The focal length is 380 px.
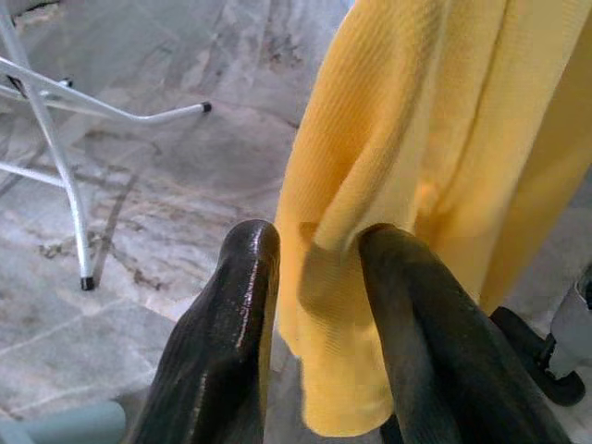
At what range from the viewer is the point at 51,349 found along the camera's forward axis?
2.603 ft

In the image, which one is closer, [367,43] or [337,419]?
[367,43]

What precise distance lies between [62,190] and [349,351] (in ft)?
3.634

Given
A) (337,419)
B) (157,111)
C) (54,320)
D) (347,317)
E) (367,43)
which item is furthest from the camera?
(157,111)

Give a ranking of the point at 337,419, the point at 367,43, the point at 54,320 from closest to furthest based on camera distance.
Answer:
the point at 367,43
the point at 337,419
the point at 54,320

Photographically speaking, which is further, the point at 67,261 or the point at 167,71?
the point at 167,71

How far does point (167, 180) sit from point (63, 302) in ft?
1.211

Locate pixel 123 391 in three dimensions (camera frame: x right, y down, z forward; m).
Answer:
(-0.354, 0.341, 0.739)

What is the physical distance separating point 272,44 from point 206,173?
1.661 ft

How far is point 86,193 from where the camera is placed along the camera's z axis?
98.1cm

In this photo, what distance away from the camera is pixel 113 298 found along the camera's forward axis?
0.832 metres

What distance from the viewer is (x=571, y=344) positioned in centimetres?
52.6

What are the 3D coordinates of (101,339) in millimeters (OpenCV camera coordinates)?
(-425, 255, 791)

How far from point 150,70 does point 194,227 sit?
2.009 ft

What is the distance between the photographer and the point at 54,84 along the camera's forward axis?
2.335 ft

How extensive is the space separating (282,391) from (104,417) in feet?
1.073

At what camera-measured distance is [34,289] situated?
2.839ft

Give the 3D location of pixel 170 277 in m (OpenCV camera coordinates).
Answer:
(-0.294, 0.128, 0.842)

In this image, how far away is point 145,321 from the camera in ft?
2.621

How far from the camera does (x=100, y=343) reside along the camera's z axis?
787mm

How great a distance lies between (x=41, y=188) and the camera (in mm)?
1009

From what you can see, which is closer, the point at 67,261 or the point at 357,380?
the point at 357,380

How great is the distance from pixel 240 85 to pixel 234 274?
1125mm
